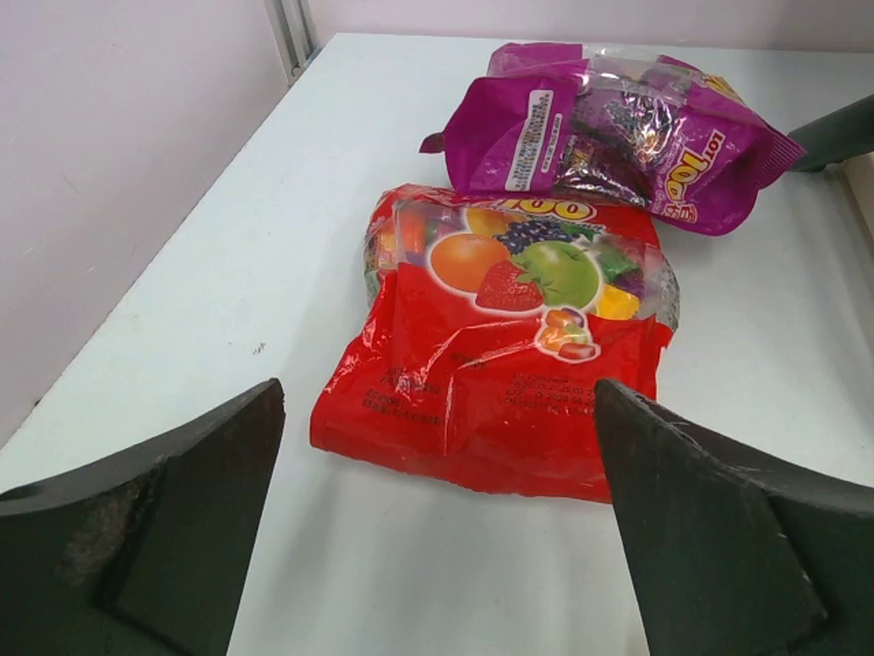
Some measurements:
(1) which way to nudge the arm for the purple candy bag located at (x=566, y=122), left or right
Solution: Right.
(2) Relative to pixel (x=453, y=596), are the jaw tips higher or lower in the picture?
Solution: Higher.
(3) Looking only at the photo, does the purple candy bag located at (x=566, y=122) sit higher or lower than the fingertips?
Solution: Higher.
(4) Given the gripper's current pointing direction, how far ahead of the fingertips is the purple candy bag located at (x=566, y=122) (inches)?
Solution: 6.4 in.
